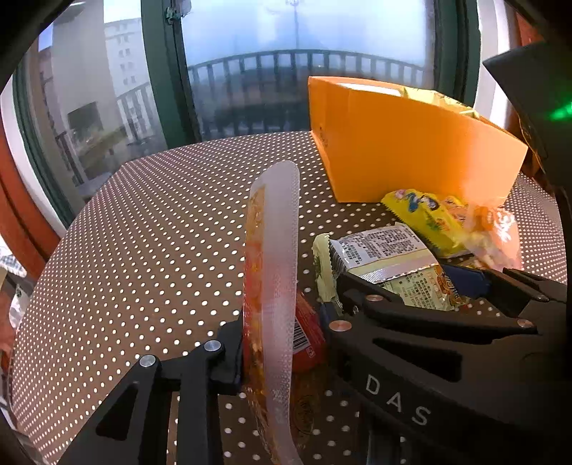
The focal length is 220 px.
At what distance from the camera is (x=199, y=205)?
8.97 inches

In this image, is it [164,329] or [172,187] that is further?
[172,187]

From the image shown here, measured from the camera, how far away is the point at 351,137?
0.171 m

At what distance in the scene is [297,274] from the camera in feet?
0.531

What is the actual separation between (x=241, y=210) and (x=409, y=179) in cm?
18.0

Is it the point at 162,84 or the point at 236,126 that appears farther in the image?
the point at 236,126

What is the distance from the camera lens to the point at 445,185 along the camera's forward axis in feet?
0.662

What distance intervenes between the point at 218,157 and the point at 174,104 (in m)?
0.306

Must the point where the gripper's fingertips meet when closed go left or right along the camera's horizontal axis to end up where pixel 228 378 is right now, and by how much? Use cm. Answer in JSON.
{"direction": "left", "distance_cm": 1.9}

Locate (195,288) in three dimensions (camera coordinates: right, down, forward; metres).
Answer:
(-0.071, 0.030, 0.156)

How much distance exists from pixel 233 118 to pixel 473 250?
65.3 cm

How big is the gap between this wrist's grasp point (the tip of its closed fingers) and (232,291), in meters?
0.047

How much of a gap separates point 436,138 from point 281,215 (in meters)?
0.200

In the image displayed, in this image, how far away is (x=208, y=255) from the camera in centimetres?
17.7

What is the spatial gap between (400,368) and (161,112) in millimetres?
655

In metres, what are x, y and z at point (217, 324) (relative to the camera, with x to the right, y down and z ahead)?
(-0.047, 0.050, 0.136)

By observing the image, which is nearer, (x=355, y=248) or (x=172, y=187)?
(x=355, y=248)

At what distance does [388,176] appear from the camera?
0.654 feet

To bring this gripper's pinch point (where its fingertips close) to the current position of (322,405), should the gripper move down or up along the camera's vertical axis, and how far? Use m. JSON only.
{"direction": "down", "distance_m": 0.052}

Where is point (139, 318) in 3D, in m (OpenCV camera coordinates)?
(-0.116, 0.054, 0.136)

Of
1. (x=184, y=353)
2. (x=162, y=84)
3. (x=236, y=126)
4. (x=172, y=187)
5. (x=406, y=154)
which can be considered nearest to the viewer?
(x=184, y=353)

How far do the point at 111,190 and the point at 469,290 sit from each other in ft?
1.650

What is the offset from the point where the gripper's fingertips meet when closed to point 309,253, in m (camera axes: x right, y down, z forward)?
(0.017, -0.031, 0.044)

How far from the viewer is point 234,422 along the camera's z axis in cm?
9.3

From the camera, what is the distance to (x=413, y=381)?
3.5cm

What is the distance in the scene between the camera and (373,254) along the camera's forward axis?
13.1 cm

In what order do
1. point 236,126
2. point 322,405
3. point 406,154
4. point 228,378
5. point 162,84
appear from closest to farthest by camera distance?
point 228,378 → point 322,405 → point 406,154 → point 162,84 → point 236,126
